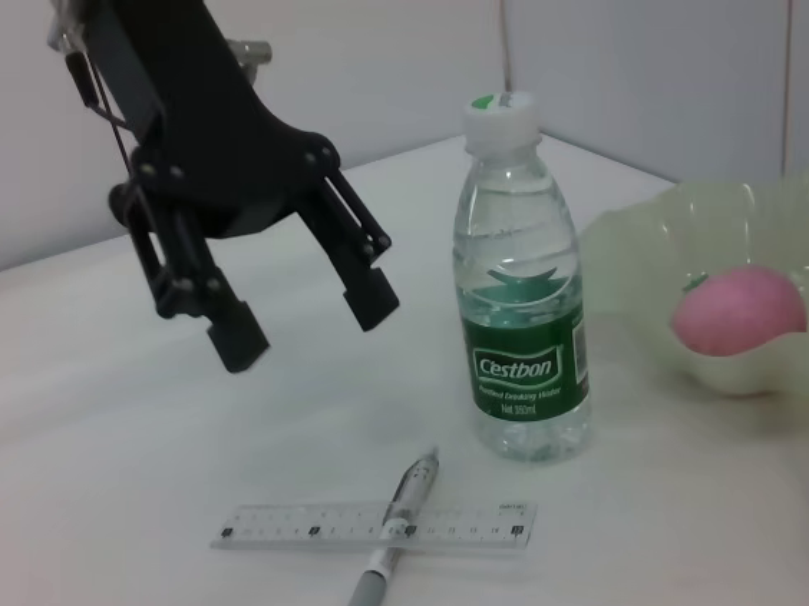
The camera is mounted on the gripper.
**Question:** With y measured downward from the top of the image, whose center has the higher y number, the ruler at pixel [311, 526] or the white cap at pixel [499, 121]?
(1) the white cap
(2) the ruler
**Answer:** (2) the ruler

**Question:** If an opening were sized for the bottle at pixel [517, 244] but the white cap at pixel [499, 121] needed to pass through, would it be too narrow or too wide?
(1) too narrow
(2) too wide
**Answer:** (2) too wide

**Question:** Suppose a tracker confused the two and placed the white cap at pixel [499, 121] at the ruler at pixel [311, 526]'s location. In the image, is its error toward the left or right?
(1) right
(2) left
**Answer:** (2) left

**Question:** Going sideways from the right border of the picture to the white cap at pixel [499, 121], would the path cross the ruler at pixel [311, 526]'s horizontal position?
(1) yes
(2) no
**Answer:** (2) no

**Question:** If the image is revealed gradually from the bottom up, which of the white cap at pixel [499, 121] or the ruler at pixel [311, 526] appears first?
(1) the white cap
(2) the ruler
**Answer:** (2) the ruler

**Question:** If claim one is that the bottle at pixel [517, 244] is narrower than the white cap at pixel [499, 121] and claim two is that the bottle at pixel [517, 244] is wider than the white cap at pixel [499, 121], which is accurate, claim one or claim two?
(1) claim two
(2) claim one
**Answer:** (1) claim two

